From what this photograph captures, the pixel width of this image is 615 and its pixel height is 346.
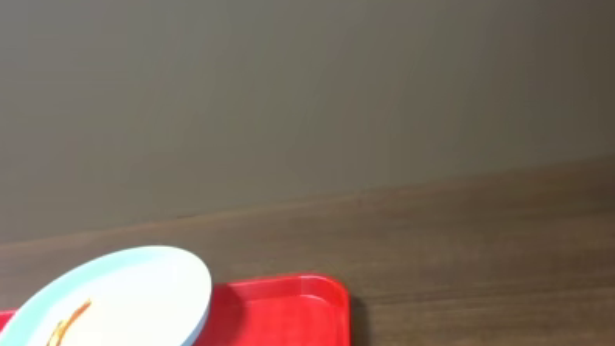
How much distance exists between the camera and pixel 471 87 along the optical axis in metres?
0.555

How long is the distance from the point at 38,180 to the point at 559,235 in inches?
24.00

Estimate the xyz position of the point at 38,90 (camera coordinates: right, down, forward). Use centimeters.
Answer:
(-31.4, -9.5, 60.2)

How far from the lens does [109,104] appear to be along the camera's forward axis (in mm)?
601

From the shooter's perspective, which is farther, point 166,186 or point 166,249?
point 166,186

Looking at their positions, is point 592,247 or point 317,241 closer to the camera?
point 592,247

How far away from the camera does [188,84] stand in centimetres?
58.3

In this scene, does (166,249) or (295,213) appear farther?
(295,213)

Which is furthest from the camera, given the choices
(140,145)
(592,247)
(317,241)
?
(140,145)

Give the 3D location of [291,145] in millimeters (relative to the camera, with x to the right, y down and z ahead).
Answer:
(-19, -32, 599)

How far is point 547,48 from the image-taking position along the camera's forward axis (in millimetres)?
532

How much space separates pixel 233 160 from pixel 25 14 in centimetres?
27.2

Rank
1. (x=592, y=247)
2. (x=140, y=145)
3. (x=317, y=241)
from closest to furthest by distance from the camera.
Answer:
(x=592, y=247), (x=317, y=241), (x=140, y=145)

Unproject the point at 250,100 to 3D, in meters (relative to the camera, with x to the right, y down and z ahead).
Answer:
(-0.064, -0.082, 0.583)

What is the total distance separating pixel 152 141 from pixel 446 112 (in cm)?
34.5

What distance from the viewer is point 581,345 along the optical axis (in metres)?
0.324

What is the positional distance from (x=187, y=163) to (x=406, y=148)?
0.264 m

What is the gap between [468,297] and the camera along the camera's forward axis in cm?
39.3

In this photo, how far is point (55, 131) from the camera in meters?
0.620

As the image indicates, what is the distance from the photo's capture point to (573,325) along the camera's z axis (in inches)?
13.47

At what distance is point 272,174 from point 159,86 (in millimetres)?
164

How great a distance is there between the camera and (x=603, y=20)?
51.6cm

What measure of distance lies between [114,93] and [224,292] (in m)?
0.287
